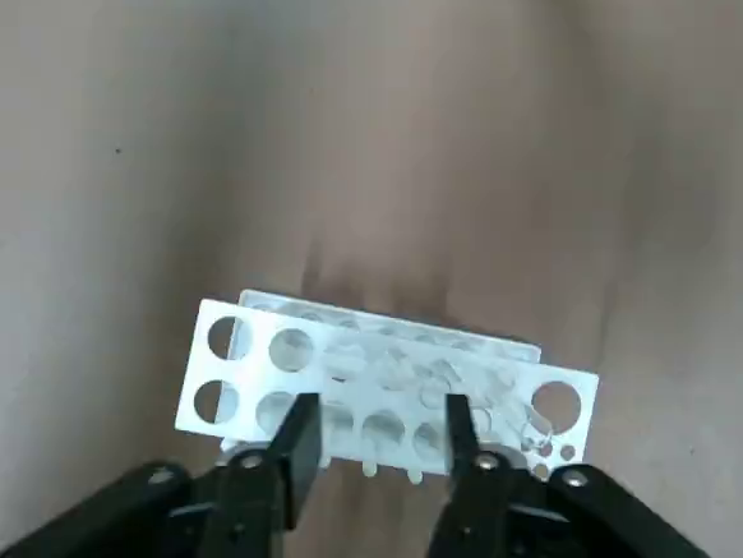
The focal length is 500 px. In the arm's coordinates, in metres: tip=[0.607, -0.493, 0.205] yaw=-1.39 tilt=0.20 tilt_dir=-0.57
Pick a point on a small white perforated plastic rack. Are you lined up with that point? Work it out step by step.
Small white perforated plastic rack: at (383, 381)
Where the gripper would land: (371, 356)
Offset right in the picture ≈ 0.007 m
Offset up in the picture ≈ -0.013 m
Picture right, in the arm's axes = (cos(yaw), sin(yaw)) = (cos(-1.39), sin(-1.39)) = (0.180, -0.984)
Picture up, in the arm's axes = (-sin(yaw), cos(yaw)) = (0.984, 0.180)
Move = offset right × picture right + offset up × picture up = 0.007 × (0.180, -0.984) + (-0.013) × (0.984, 0.180) = (-0.012, -0.009) m
Target = tip + move = (0.607, -0.493) + (-0.012, -0.009) = (0.595, -0.502) m
Distance to move = √((-0.012)² + (-0.009)²) = 0.015 m
Lined up (within 0.02 m)? 0.015 < 0.02, so yes
